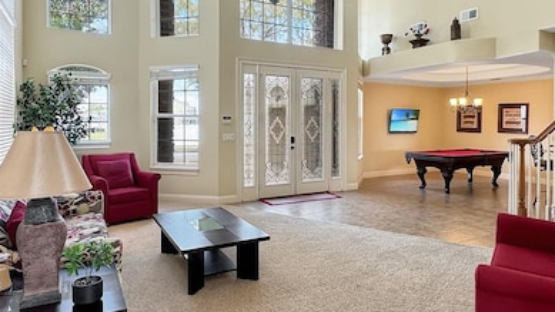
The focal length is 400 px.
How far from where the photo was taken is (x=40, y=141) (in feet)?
6.15

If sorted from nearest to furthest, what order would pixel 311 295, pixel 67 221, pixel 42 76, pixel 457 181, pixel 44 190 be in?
pixel 44 190, pixel 311 295, pixel 67 221, pixel 42 76, pixel 457 181

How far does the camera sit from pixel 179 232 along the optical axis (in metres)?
3.55

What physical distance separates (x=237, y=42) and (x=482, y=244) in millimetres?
4412

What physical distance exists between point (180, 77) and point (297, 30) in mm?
2185

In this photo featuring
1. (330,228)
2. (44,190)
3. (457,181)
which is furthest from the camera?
(457,181)

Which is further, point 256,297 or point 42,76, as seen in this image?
point 42,76

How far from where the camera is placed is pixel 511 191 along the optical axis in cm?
437

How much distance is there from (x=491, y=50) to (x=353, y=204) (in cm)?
323

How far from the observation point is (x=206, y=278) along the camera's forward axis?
346 cm

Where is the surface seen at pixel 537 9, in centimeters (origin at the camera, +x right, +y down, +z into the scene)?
(373, -210, 535)

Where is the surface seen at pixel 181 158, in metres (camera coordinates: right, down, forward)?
(-1.53, 0.03, 6.56)

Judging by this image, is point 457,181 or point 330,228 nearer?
point 330,228

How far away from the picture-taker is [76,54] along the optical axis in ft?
20.3

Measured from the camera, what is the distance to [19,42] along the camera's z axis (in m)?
5.62

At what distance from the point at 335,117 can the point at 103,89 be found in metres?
3.93

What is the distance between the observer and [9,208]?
10.2ft

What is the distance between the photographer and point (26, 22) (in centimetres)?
588

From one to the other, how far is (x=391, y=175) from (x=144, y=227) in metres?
6.16

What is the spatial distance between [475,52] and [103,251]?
19.5 ft

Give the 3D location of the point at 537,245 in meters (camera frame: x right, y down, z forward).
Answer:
(1.81, 0.62, 2.76)

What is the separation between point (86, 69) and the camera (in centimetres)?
627
